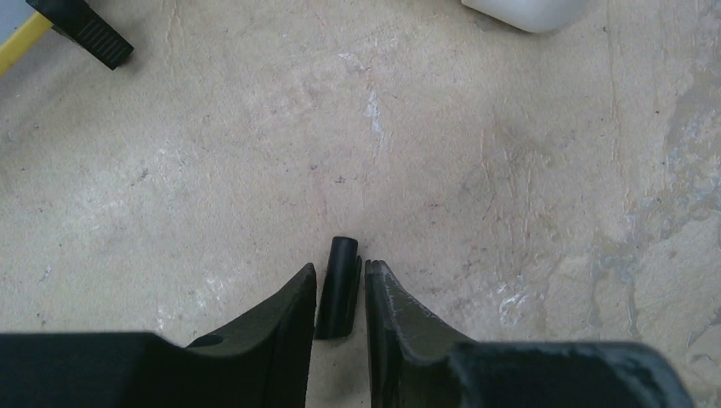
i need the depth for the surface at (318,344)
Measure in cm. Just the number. 16
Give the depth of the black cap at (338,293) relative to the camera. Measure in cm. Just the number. 15
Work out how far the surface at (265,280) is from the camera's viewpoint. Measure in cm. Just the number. 16
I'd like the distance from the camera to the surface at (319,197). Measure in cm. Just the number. 16
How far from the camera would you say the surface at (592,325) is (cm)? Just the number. 17
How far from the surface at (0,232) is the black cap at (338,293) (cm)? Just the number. 14
